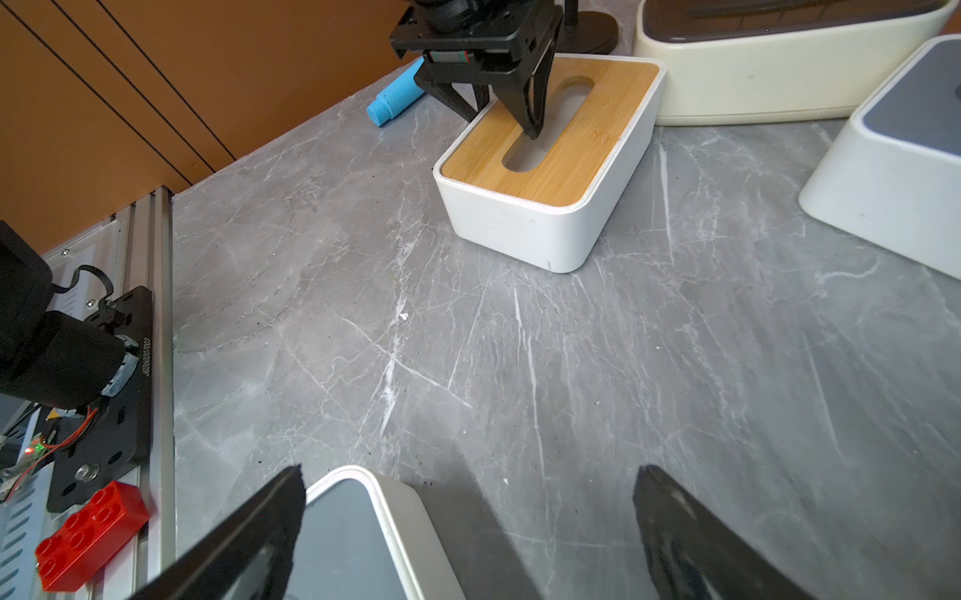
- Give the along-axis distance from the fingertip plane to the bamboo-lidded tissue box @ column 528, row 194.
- Approximately 6.8 in.
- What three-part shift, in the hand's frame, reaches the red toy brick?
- 9.8 in to the left, 5.6 in down, 2.2 in forward.
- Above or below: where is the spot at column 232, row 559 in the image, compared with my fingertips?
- Below.
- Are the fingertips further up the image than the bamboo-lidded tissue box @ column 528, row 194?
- No.
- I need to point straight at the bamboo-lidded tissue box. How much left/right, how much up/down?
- 1.5 in to the right, 1.6 in up.
